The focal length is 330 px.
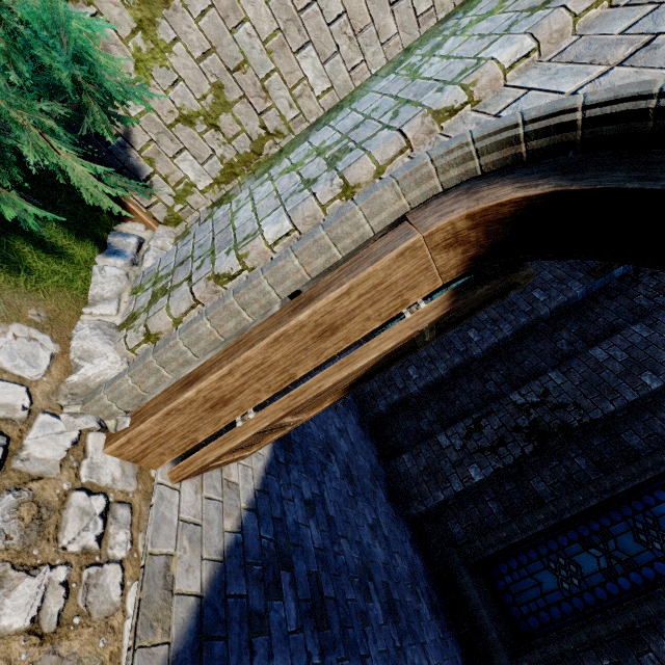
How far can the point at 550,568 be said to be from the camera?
16.4ft

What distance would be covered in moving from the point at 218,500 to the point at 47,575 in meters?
1.07

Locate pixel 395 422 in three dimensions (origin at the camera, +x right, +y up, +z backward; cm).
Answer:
(135, -193, -712)

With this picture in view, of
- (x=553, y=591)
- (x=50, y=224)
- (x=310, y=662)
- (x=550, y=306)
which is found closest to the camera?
(x=310, y=662)

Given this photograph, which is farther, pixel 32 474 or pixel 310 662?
pixel 310 662

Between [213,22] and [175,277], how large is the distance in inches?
89.3

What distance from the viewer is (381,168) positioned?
1.81m

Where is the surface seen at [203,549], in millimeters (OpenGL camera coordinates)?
(-786, -1317, -2021)

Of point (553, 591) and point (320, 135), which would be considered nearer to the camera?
point (320, 135)

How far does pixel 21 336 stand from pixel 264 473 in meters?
2.03

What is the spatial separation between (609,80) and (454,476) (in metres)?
5.66

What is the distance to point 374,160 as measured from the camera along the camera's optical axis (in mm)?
1789

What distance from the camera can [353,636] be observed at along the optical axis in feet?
9.09

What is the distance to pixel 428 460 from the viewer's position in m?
6.05

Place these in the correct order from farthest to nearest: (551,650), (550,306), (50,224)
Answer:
(550,306)
(551,650)
(50,224)

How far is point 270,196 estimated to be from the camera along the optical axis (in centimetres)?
221

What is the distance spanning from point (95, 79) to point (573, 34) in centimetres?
288

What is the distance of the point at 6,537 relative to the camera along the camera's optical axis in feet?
4.33

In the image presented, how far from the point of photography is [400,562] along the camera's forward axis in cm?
449

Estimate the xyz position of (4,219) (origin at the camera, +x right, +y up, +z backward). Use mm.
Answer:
(-2180, 750, -2211)

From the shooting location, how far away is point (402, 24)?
3.12 m

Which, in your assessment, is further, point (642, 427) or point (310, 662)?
point (642, 427)

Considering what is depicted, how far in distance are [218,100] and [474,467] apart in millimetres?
6162
